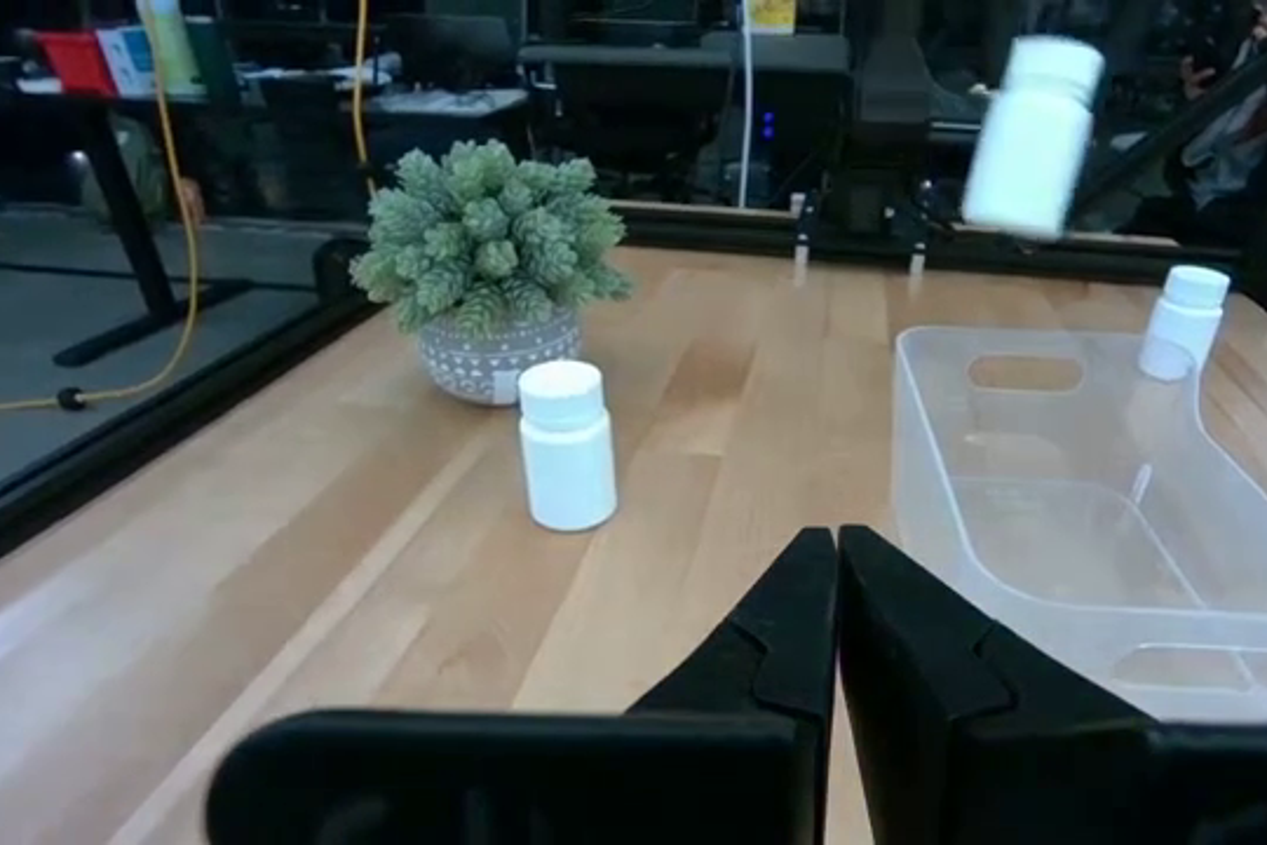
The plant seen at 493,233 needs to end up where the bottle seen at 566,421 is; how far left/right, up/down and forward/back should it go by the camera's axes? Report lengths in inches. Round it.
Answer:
right: 2, then down: 4, then back: 2
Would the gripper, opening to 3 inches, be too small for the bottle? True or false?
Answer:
false
